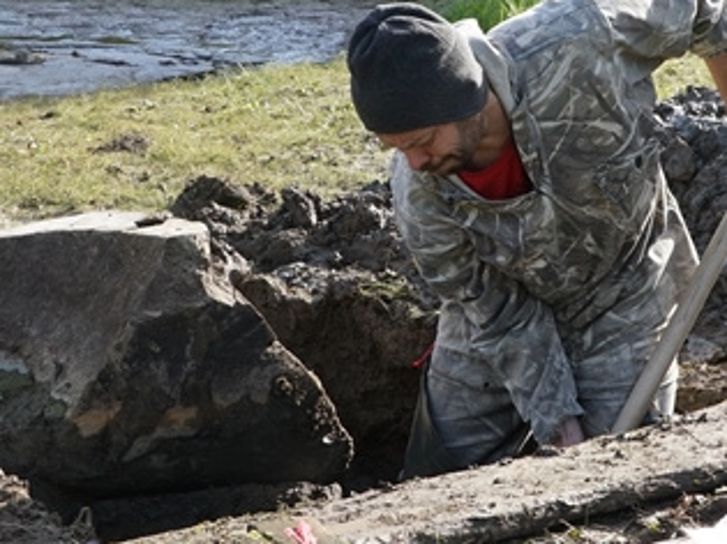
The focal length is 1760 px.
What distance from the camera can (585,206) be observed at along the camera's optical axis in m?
4.76

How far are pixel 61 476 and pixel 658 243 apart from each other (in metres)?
1.81

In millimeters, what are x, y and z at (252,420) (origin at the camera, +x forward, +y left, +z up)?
(5047, 308, -416)

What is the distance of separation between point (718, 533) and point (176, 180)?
439 centimetres

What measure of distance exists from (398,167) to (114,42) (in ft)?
31.9

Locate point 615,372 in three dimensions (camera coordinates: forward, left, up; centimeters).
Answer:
(504, -72, -29)

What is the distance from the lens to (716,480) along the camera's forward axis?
4142mm

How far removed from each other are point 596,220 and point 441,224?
17.3 inches

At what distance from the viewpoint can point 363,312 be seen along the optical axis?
5.89 metres

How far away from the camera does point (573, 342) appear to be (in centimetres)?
509

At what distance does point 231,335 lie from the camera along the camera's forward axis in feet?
16.4

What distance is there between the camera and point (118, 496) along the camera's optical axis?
16.8ft

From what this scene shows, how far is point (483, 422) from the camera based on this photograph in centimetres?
518

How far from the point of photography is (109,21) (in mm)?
15536

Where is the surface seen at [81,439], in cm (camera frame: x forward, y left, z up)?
(494, 77, -45)

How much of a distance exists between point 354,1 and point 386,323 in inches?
425

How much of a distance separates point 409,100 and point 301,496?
4.11 ft

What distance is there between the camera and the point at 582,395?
509 centimetres
